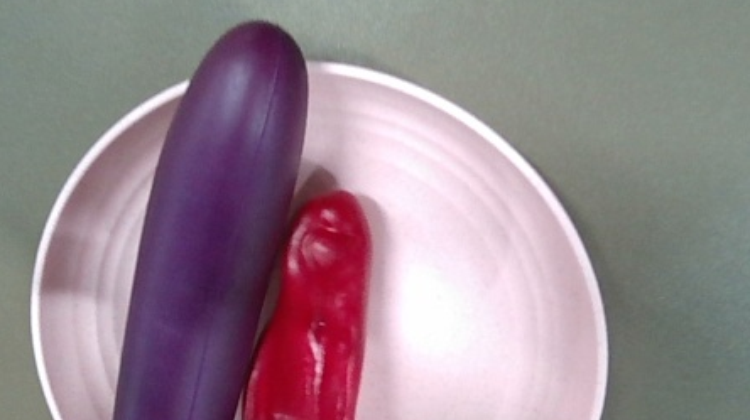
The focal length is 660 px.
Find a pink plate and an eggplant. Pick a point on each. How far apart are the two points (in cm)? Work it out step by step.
Pink plate: pixel (485, 368), depth ~ 23.5 cm
Eggplant: pixel (227, 171), depth ~ 17.6 cm
Gap across the image ~ 9.9 cm
Depth gap = 23.5 - 17.6 = 5.9 cm
Straight-line distance = sqrt(gap across the image**2 + depth gap**2) = sqrt(9.9**2 + 5.9**2) = 11.5 cm
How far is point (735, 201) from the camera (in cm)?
21.2
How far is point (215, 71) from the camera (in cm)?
17.1
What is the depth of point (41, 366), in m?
0.233
